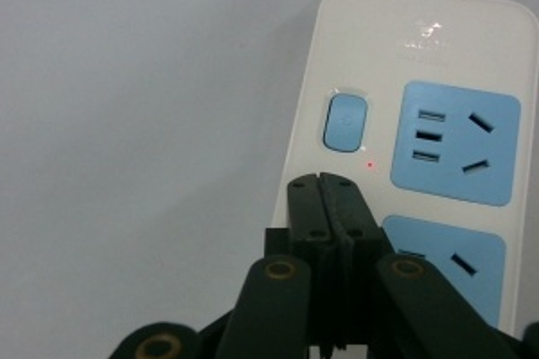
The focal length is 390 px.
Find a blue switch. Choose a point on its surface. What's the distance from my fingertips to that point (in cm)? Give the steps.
Where the fingertips would meet: pixel (322, 201), depth ≈ 11.2 cm
Blue switch: pixel (345, 122), depth ≈ 12.0 cm
Ahead = object depth − fingertip depth = 12.0 − 11.2 = 0.8 cm
Right of the fingertips ≈ 0.8 cm
Down from the fingertips ≈ -2.4 cm
Straight-line distance = √(ahead² + right² + down²) = √(0.8² + 0.8² + (-2.4)²) = 2.7 cm
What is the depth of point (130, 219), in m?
0.148
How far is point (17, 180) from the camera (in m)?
0.156
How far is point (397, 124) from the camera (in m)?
0.118
